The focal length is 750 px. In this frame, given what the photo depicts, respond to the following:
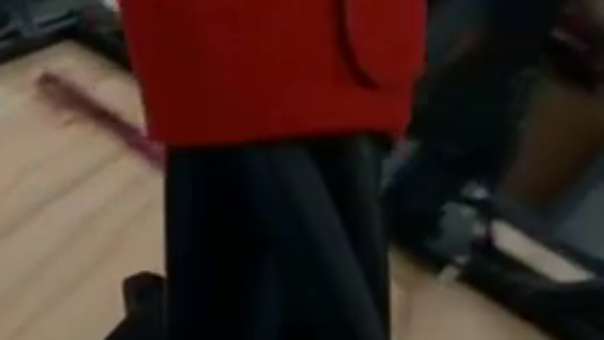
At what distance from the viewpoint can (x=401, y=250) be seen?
2.290ft

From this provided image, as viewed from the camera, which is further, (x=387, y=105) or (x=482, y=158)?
(x=482, y=158)

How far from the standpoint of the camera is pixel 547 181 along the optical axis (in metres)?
2.396

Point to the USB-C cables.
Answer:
(276, 234)

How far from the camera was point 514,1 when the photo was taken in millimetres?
568

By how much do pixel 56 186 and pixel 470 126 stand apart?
33.4 cm

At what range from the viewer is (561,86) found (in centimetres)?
236.9

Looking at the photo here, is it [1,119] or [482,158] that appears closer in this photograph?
[1,119]

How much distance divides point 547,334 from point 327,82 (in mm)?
698

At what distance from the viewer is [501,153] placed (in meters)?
0.653

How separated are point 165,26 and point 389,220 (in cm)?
65.2

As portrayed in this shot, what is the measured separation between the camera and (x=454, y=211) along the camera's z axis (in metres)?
0.725

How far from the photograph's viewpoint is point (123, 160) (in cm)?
58.6

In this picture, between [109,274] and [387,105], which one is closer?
[387,105]

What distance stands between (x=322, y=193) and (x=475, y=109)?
578 millimetres

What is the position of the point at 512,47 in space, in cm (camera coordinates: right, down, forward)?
(15.1, -9.0, 58.9)

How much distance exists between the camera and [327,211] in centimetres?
6.6

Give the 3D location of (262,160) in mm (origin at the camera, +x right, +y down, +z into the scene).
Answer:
(-4, -1, 65)
